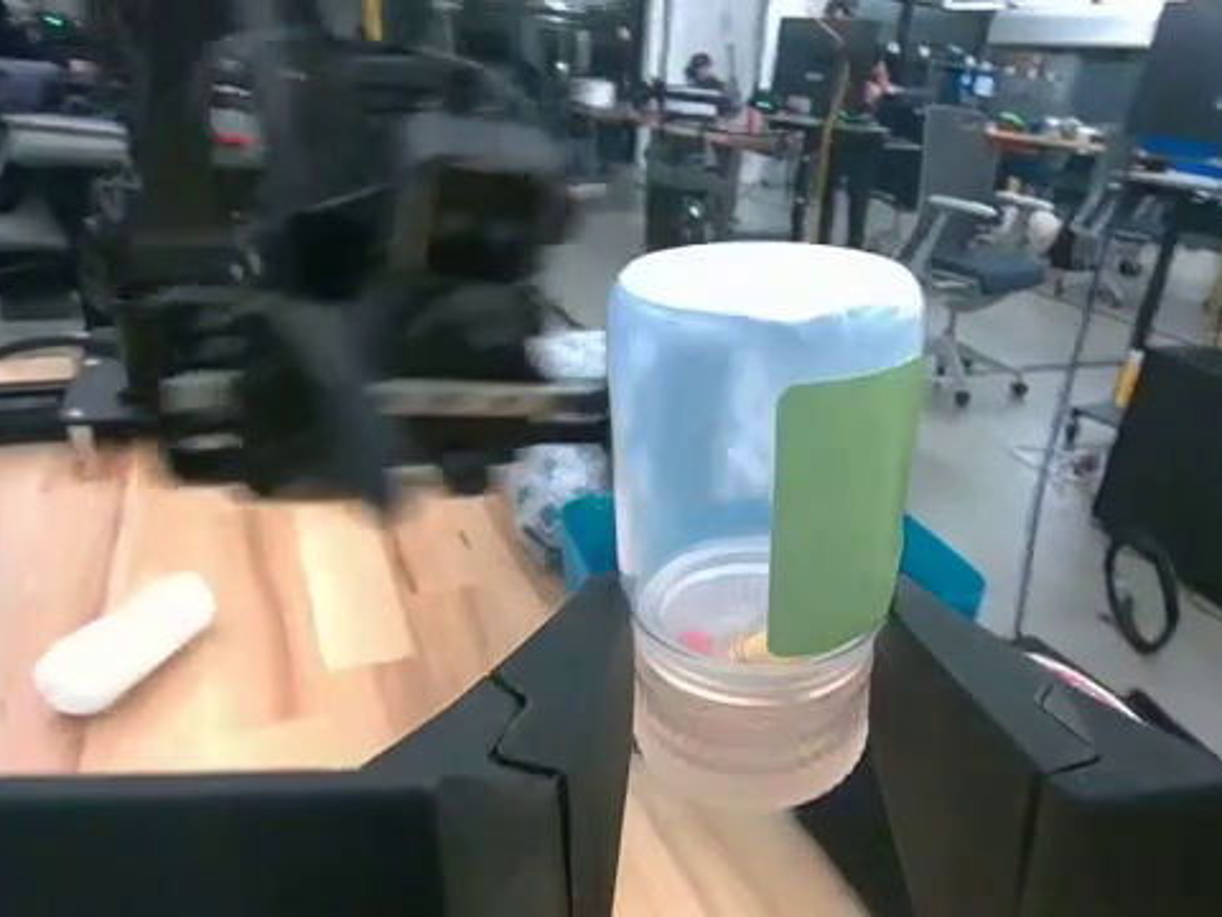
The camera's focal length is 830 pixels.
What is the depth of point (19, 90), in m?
1.012
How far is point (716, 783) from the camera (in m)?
0.102
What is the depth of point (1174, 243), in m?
2.941
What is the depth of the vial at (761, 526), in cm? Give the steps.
True size ≈ 3.1 cm
Endpoints: (617, 526), (902, 526)
Size in pixels = 902 - 617 = 285 px
Depth = focal length × true size / size in pixels = 830 × 3.1 / 285 = 9.0 cm
